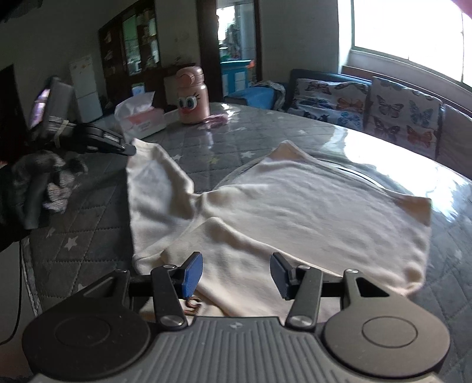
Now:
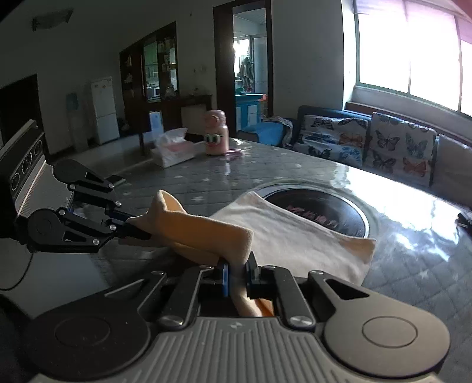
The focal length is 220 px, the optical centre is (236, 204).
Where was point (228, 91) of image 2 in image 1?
[213, 58]
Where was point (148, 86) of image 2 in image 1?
[130, 61]
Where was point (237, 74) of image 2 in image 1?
[222, 41]
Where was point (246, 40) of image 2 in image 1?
[231, 7]
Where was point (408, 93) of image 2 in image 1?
[408, 60]
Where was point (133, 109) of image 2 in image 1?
[115, 86]
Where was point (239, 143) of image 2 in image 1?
[225, 108]
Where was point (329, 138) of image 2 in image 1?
[326, 103]
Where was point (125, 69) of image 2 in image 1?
[105, 46]
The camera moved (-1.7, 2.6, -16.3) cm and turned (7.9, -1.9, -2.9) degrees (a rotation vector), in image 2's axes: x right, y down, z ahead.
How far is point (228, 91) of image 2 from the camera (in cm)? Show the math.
Same point in image 1: (213, 58)
Lens distortion: too large to triangulate
Estimated depth: about 268.0 cm
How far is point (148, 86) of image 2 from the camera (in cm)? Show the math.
Same point in image 1: (130, 61)
Lens distortion: too large to triangulate
Estimated depth: about 407.7 cm
